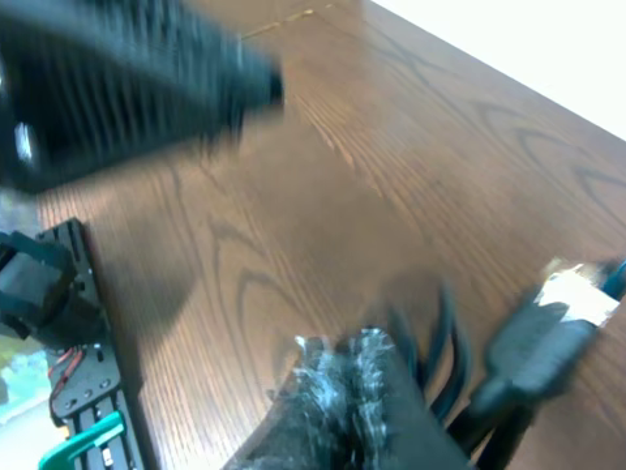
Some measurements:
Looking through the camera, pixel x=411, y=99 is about 72.8 centimetres away.
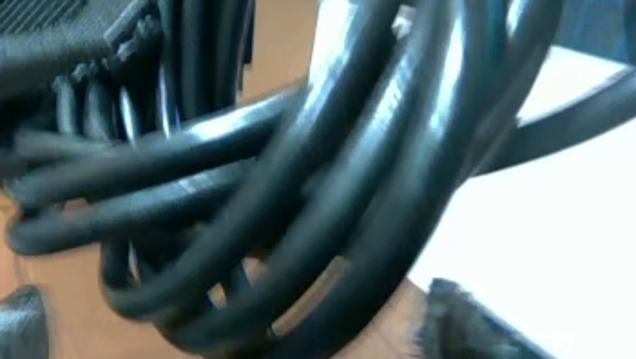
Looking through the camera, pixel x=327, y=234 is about 8.8 centimetres away.
